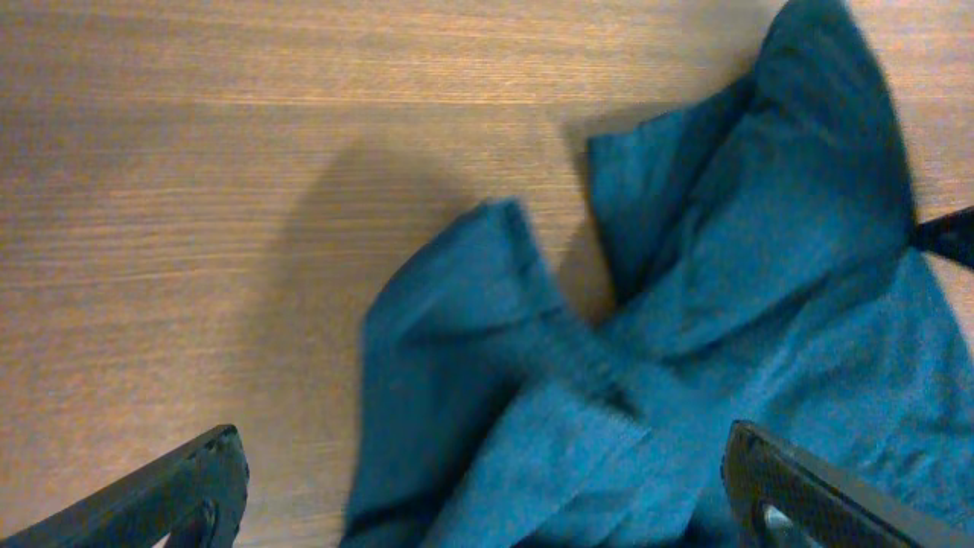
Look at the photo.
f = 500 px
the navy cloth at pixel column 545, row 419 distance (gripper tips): 18.0 cm
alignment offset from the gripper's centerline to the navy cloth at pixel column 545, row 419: 3.1 cm right, 11.5 cm down
